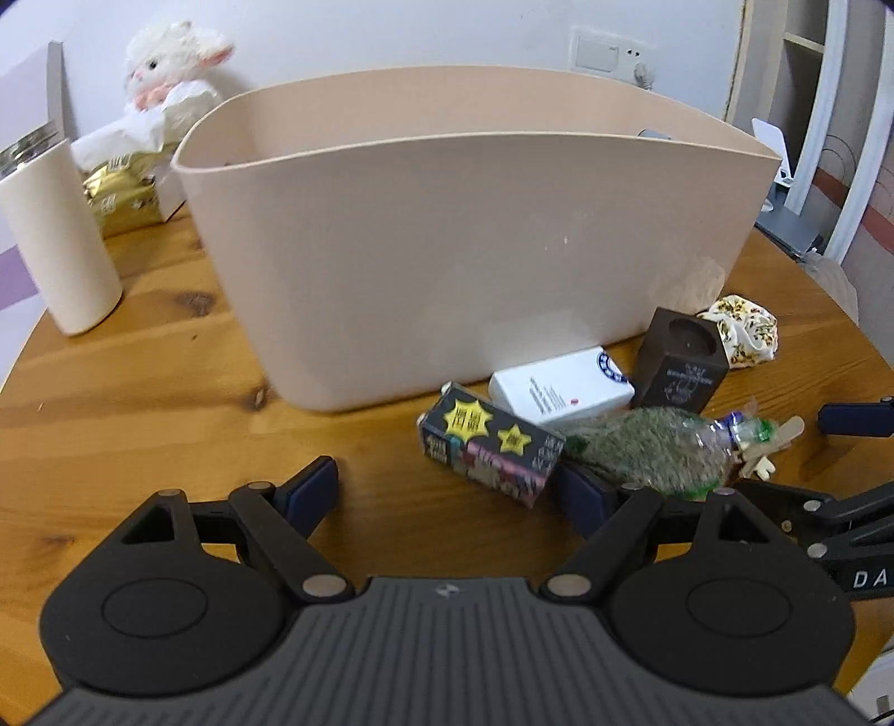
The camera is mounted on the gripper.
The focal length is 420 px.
In reality, the star-printed box at (479, 439) is 29 mm wide.
In this photo, of the beige bin at (402, 230) and the star-printed box at (479, 439), the one closer to the camera is the beige bin.
Tip to tip, the star-printed box at (479, 439) measures about 50 mm.
The distance from the star-printed box at (479, 439) to the beige bin at (402, 230) is 75 mm.
